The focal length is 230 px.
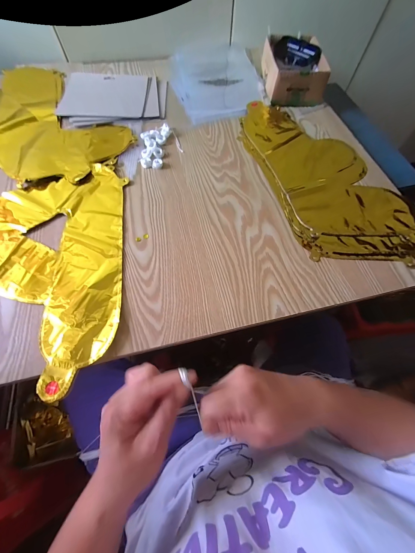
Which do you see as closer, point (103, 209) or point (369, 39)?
point (103, 209)

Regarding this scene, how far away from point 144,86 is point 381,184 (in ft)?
2.005

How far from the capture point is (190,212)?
428mm

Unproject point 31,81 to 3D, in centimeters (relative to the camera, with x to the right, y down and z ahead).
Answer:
(-45.1, -50.0, 59.6)

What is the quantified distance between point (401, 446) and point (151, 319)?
33.2cm

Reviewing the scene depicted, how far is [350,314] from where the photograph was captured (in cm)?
61.9

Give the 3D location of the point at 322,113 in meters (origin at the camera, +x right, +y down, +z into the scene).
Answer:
(0.282, -0.402, 0.574)

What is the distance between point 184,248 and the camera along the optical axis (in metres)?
0.393

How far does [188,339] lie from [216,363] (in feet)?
2.553

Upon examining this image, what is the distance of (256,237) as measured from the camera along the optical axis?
1.331 ft

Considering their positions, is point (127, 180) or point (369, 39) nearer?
point (127, 180)

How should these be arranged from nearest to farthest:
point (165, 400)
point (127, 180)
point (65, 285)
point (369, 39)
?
point (165, 400) < point (65, 285) < point (127, 180) < point (369, 39)

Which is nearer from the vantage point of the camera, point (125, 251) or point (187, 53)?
point (125, 251)

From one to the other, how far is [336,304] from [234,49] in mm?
832

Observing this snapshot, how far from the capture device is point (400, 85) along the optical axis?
1224mm

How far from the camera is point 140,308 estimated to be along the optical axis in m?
0.343

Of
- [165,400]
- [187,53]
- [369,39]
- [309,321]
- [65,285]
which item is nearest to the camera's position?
[165,400]

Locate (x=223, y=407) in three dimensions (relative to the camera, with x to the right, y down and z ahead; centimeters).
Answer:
(1.5, 12.2, 21.6)

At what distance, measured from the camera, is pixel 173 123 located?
54.4cm

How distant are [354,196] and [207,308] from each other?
14.62 inches

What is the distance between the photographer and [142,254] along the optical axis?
0.387 meters

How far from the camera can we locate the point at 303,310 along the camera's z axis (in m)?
0.344

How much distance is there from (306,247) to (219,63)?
63.7 centimetres
